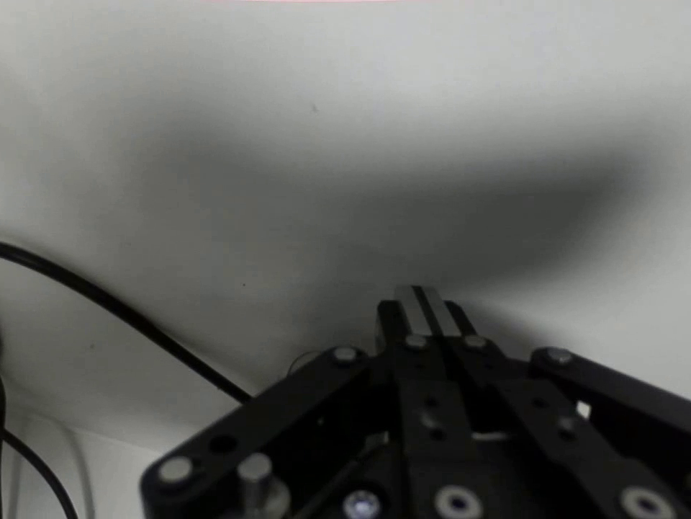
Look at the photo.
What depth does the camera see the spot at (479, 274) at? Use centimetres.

approx. 17.3cm

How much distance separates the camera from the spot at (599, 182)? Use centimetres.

approx. 13.7cm

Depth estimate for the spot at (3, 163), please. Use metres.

approx. 0.180m

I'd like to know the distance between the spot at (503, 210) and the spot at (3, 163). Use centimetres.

approx. 18.0cm

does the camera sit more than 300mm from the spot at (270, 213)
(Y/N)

N

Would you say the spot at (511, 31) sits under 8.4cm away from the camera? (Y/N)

N

